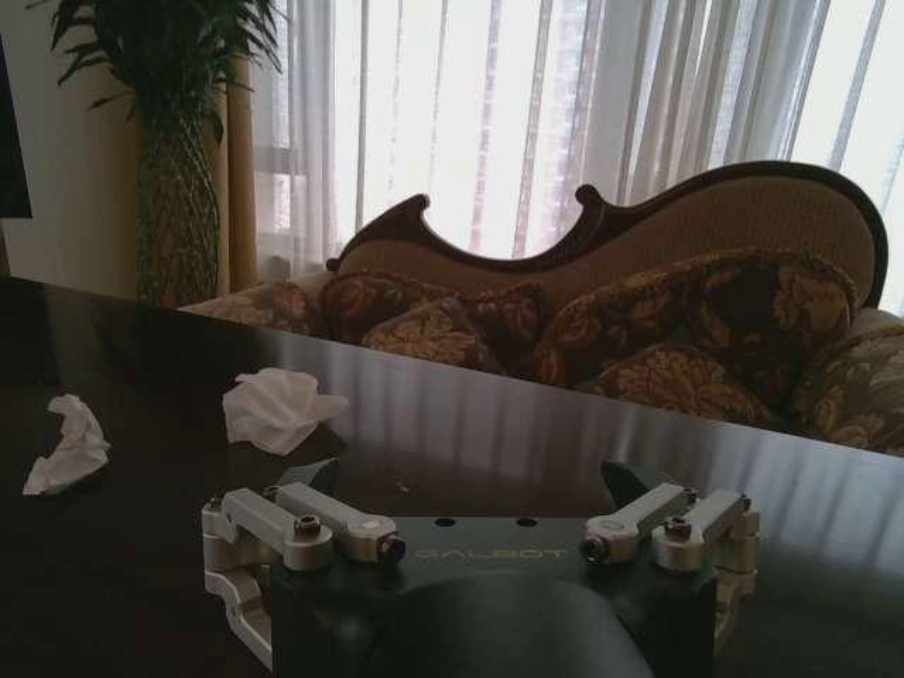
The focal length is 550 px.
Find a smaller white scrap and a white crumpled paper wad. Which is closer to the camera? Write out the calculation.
Smaller white scrap: pixel (62, 445), depth: about 36.2 cm
White crumpled paper wad: pixel (281, 410), depth: about 42.4 cm
Compare the depths: 36.2 < 42.4
Closer to the camera: smaller white scrap
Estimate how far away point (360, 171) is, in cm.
249.9
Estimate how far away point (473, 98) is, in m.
2.249
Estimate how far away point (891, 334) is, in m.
1.196
